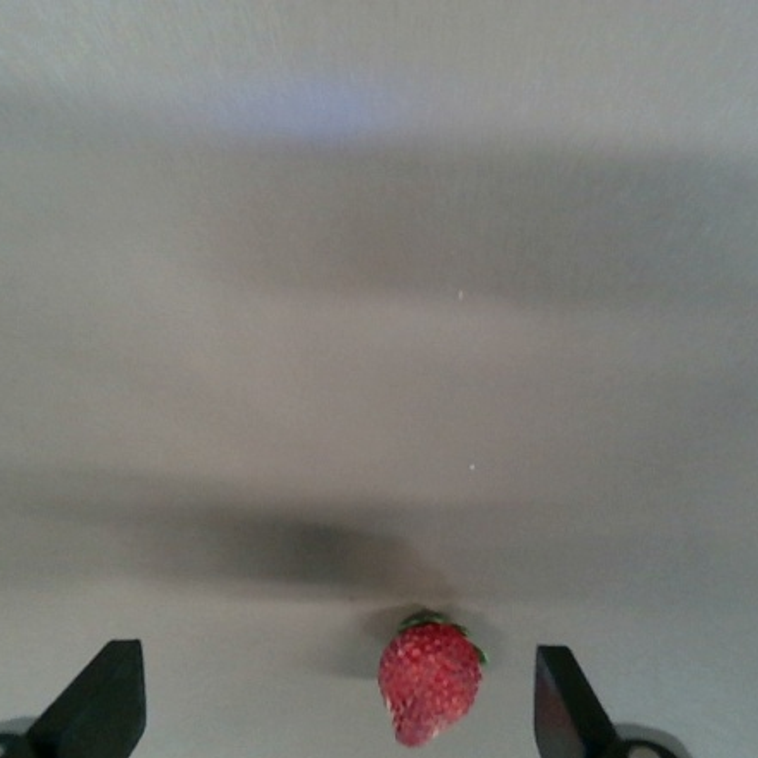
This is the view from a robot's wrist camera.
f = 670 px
lateral move to align with the red strawberry seen at [428, 671] = right: 2.2 centimeters
Image vertical correction to aim the jaws at the red strawberry seen at [428, 671] = down
TCP approach distance the red strawberry seen at [428, 671] = 2.4 centimeters
